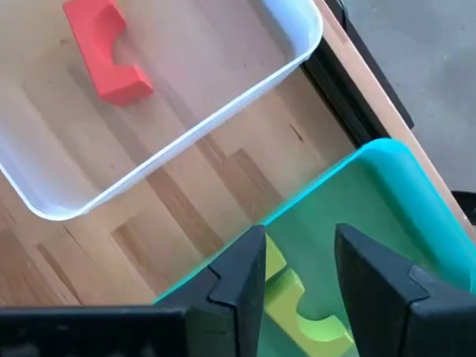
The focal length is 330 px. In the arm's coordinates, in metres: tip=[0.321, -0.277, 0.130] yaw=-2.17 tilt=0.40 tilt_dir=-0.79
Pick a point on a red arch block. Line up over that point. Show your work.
Red arch block: pixel (106, 50)
Going straight down, the gripper lands at: (271, 212)
Error right in the picture ~ -0.115 m
Error up in the picture ~ 0.113 m
Picture right, in the arm's axes = (cos(yaw), sin(yaw)) = (cos(-2.17), sin(-2.17)) = (-0.564, -0.826)
Picture up, in the arm's axes = (-sin(yaw), cos(yaw)) = (0.826, -0.564)
Move = error right * picture right + error up * picture up = -0.115 * (-0.564, -0.826) + 0.113 * (0.826, -0.564) = (0.158, 0.031) m
Goal = tip + move = (0.321, -0.277) + (0.158, 0.031) = (0.479, -0.246) m
Distance to move = sqrt(0.158**2 + 0.031**2) = 0.161 m
Lined up before moving (within 0.02 m)? 0.161 >= 0.02, so no
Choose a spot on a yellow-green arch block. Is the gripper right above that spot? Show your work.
Yellow-green arch block: pixel (291, 303)
Going straight down, the gripper lands at: (271, 212)
Error right in the picture ~ 0.011 m
Error up in the picture ~ -0.058 m
Picture right, in the arm's axes = (cos(yaw), sin(yaw)) = (cos(-2.17), sin(-2.17)) = (-0.564, -0.826)
Picture up, in the arm's axes = (-sin(yaw), cos(yaw)) = (0.826, -0.564)
Move = error right * picture right + error up * picture up = 0.011 * (-0.564, -0.826) + (-0.058) * (0.826, -0.564) = (-0.054, 0.024) m
Goal = tip + move = (0.321, -0.277) + (-0.054, 0.024) = (0.267, -0.253) m
Distance to move = sqrt((-0.054)**2 + 0.024**2) = 0.059 m
Lined up (within 0.02 m)? 0.059 >= 0.02, so no
